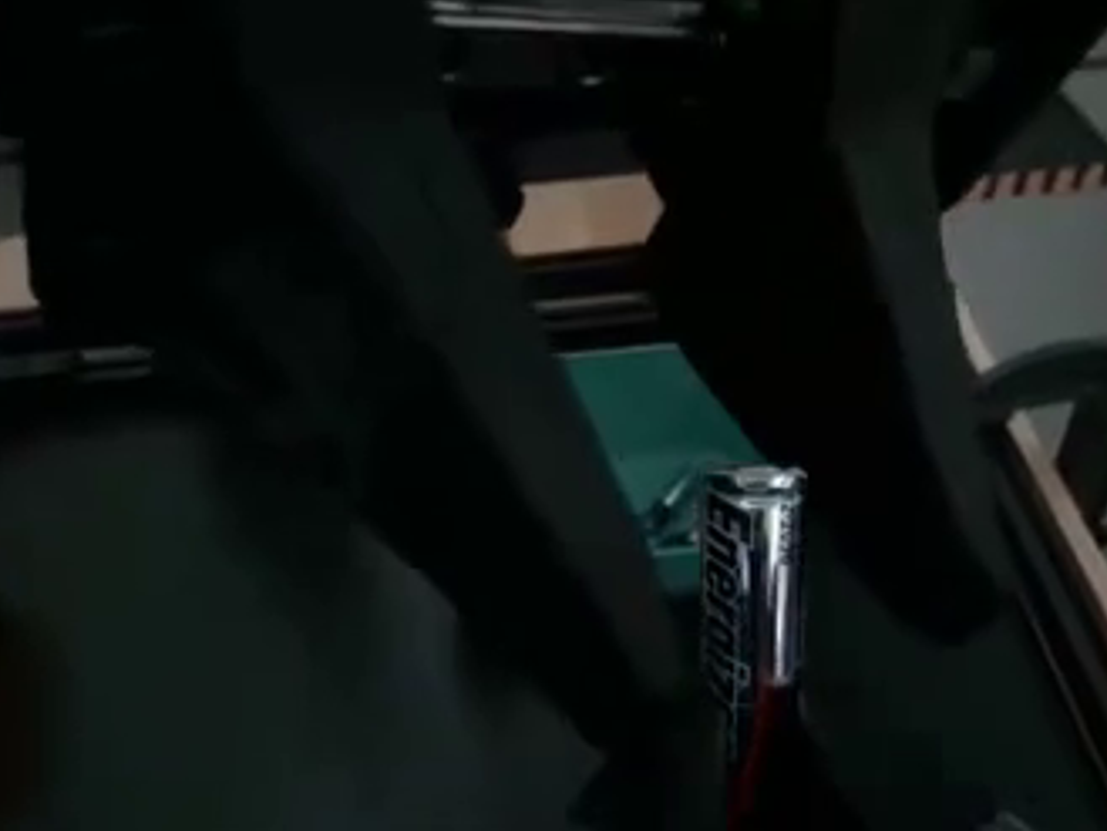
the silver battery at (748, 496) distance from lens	10.0 centimetres
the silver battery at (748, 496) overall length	2.4 centimetres
